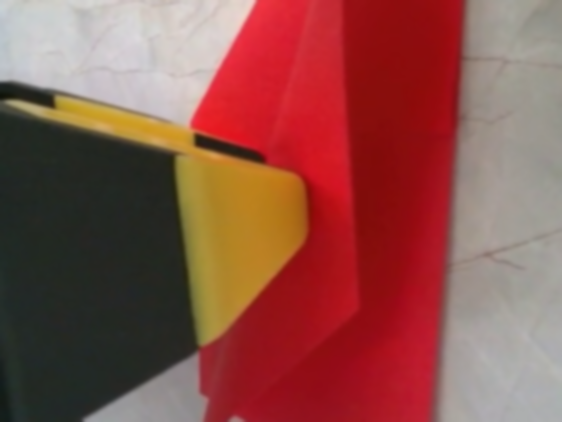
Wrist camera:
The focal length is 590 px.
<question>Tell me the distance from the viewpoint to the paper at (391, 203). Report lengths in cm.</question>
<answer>13.7</answer>
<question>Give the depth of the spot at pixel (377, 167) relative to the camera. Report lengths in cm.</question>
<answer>13.7</answer>
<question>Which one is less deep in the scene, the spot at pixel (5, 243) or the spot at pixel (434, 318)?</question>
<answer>spot at pixel (5, 243)</answer>
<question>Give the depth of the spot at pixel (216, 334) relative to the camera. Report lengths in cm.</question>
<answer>10.8</answer>
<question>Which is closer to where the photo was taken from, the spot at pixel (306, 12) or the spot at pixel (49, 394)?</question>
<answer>spot at pixel (49, 394)</answer>
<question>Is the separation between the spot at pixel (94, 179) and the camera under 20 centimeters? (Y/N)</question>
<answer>Y.</answer>
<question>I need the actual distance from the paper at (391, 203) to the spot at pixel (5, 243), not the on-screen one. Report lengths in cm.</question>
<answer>8.3</answer>
